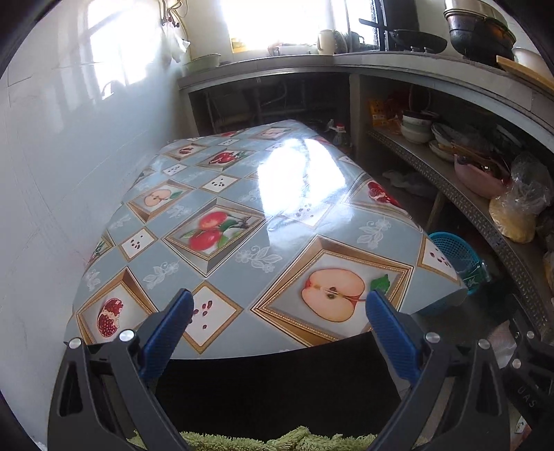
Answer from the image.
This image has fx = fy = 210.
[request] Find which of the basket @ (455,258) and the table @ (222,194) lies farther from the camera.
[reply] basket
[request] Which is nearest the camera out of pixel (231,328) and pixel (188,277)?
[reply] pixel (231,328)
[request] i need the depth for pixel (424,294)
I need it in inches. Number only.
[reply] 7.2
[request] Checking: how far is pixel (131,100) from my camera right now, in inches? Number only.
[reply] 19.6
[request] Checking: how far is pixel (264,163) from my camera right now, in inches? Number only.
[reply] 18.4
[request] Camera distance of pixel (158,172), in inches? Number only.
[reply] 20.4
